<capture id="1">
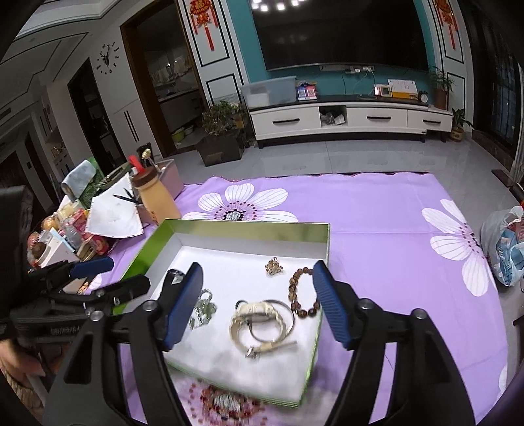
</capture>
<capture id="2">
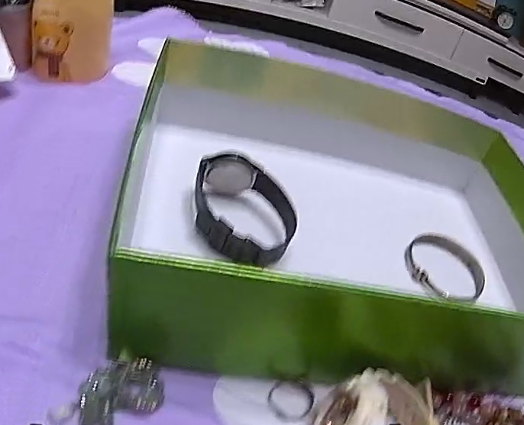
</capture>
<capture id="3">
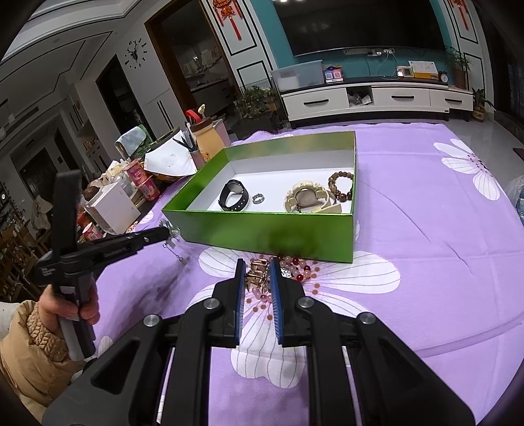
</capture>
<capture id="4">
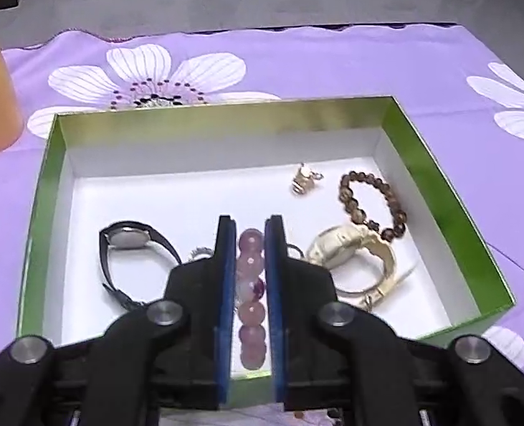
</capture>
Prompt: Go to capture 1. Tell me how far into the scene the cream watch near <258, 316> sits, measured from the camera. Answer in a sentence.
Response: The depth of the cream watch near <258, 316> is 21.5 cm.

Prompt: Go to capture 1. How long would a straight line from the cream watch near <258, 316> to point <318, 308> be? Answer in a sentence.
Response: A straight line from the cream watch near <258, 316> to point <318, 308> would be 7.5 cm long.

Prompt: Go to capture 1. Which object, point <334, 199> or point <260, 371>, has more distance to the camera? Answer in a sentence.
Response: Between point <334, 199> and point <260, 371>, the greater distance from the camera belongs to point <334, 199>.

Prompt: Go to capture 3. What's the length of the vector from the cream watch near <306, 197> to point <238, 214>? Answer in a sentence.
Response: Taking depth into account, the cream watch near <306, 197> and point <238, 214> are 11.4 cm apart.

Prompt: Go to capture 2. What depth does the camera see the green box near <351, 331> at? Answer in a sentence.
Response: Measured from the camera, the green box near <351, 331> is 18.9 cm away.

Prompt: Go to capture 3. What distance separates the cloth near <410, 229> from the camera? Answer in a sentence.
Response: From where the picture was taken, the cloth near <410, 229> is about 20.1 cm away.

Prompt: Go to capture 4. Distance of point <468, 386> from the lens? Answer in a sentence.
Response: The z-distance from the camera to point <468, 386> is 6.6 cm.

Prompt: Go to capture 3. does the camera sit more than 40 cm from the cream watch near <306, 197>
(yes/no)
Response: no

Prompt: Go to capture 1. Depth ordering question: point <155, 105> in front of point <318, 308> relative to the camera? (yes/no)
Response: no

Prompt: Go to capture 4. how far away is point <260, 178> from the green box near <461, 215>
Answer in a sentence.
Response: Point <260, 178> lies at a distance from the green box near <461, 215> of about 17.0 cm.

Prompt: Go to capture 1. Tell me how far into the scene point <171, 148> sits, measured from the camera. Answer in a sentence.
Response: Along the camera's viewing axis, point <171, 148> is 261.7 cm out.

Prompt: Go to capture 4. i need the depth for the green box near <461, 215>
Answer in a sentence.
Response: The z-distance from the camera to the green box near <461, 215> is 27.8 cm.

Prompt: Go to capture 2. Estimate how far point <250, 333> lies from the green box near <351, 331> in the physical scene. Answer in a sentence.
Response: Measured in 3D, the distance from the green box near <351, 331> to point <250, 333> is 4.2 cm.

